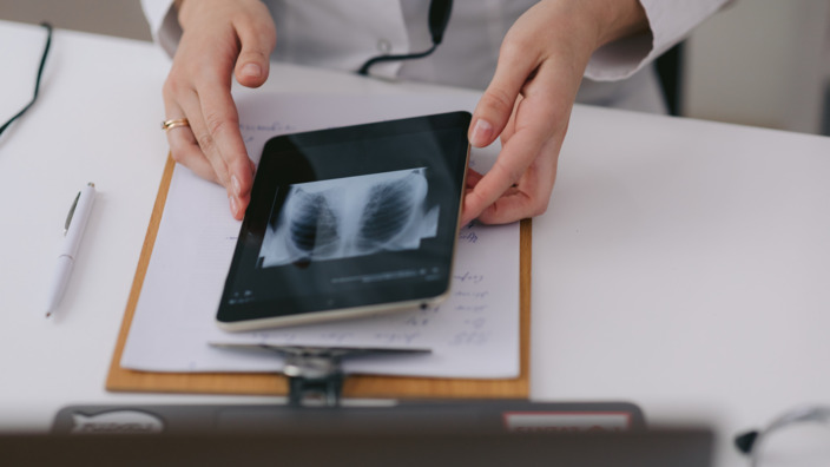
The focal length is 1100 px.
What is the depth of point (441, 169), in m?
0.644
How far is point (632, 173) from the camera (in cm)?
71.0
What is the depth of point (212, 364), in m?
0.605
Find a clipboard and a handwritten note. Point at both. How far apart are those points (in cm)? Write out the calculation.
Clipboard: pixel (350, 382), depth ≈ 59.9 cm
Handwritten note: pixel (213, 243), depth ≈ 66.5 cm
Offset across the image ≈ 11.4 cm
Depth offset = 66.5 - 59.9 = 6.6 cm
Distance = sqrt(offset across the image^2 + depth offset^2) = sqrt(11.4^2 + 6.6^2) = 13.2 cm
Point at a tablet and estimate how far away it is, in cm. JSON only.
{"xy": [349, 223], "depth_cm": 63.2}
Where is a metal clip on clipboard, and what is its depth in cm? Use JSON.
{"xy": [317, 369], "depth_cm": 58.3}
